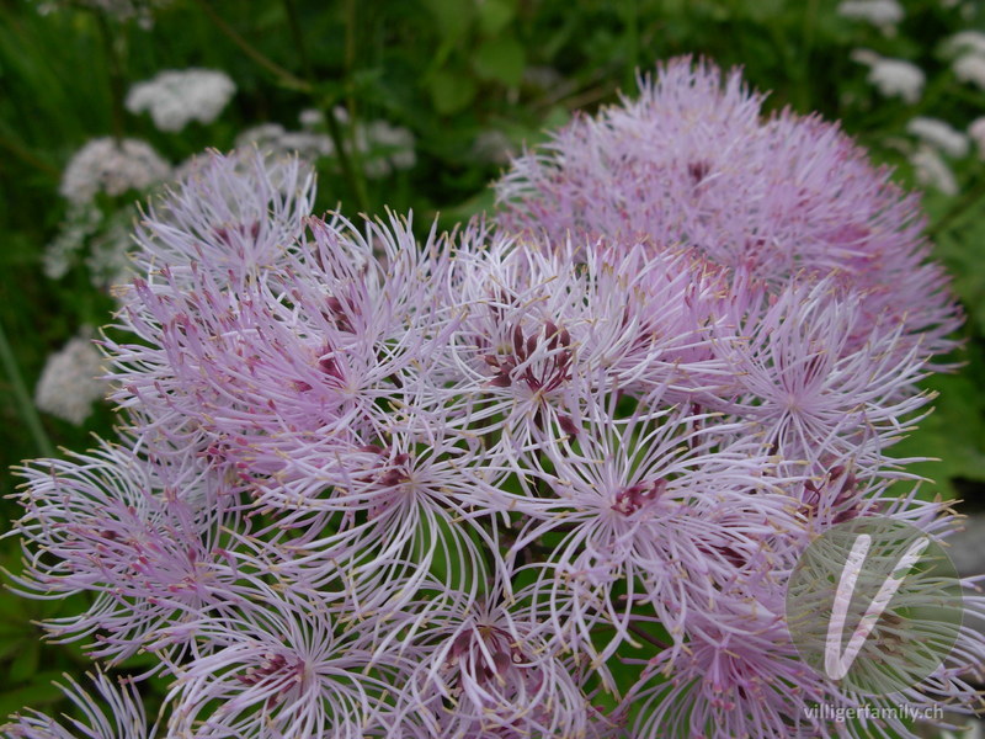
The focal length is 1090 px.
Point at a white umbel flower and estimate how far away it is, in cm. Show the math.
Location: (111, 169)
Opposite edges: (62, 179), (163, 159)
Size in the image = √((163 − 62)² + (179 − 159)²) = 103 px
True size ≈ 3.7 cm
Depth = focal length × true size / size in the image = 1090 × 3.7 / 103 = 39.2 cm
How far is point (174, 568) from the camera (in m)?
0.211
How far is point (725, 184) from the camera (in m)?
0.268
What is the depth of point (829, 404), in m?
0.218
